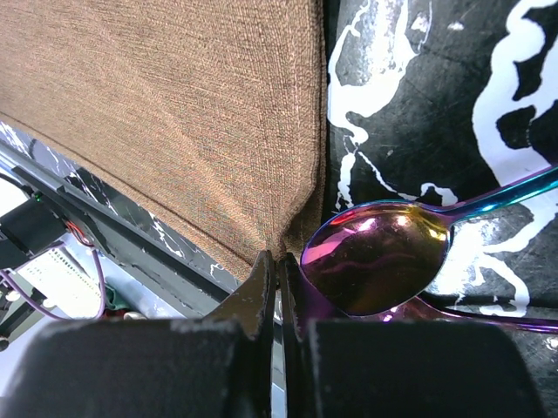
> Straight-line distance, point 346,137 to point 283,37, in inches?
1.3 inches
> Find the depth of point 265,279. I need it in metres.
0.105 metres
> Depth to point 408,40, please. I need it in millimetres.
76 millimetres
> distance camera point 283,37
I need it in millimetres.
93 millimetres
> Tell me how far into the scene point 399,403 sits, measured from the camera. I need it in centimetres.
2.9 centimetres
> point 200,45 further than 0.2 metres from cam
nope
